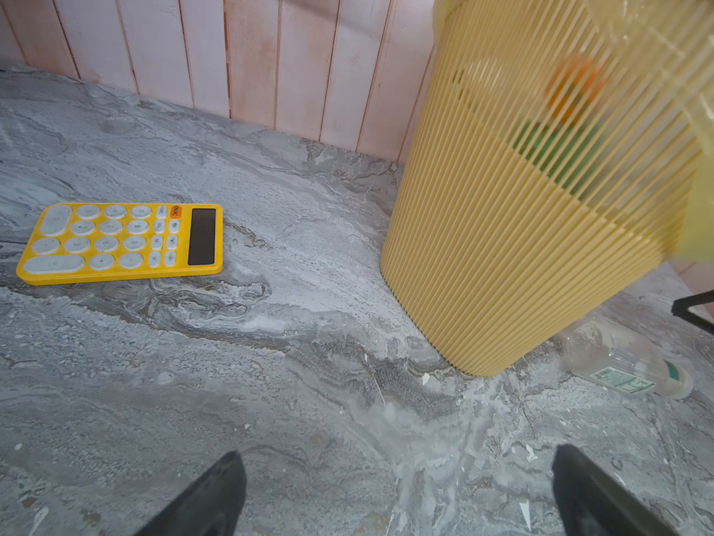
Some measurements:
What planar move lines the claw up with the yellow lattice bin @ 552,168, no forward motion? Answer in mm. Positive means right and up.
87, 63
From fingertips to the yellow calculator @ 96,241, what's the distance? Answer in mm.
321
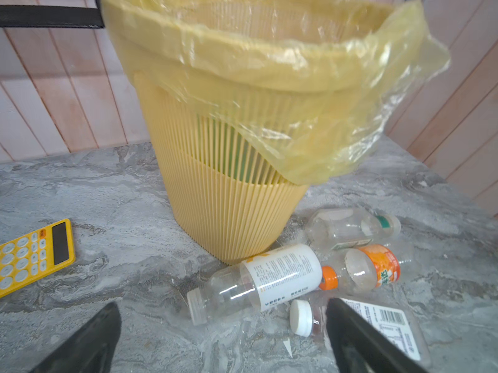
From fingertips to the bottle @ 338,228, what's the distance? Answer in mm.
293
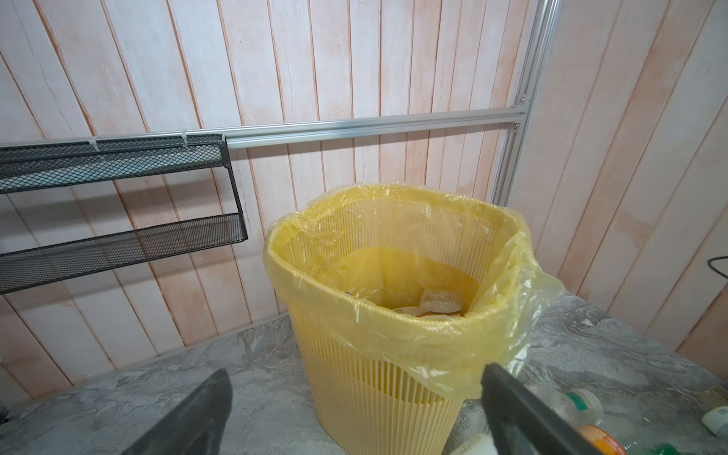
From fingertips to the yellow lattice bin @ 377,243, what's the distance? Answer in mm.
338
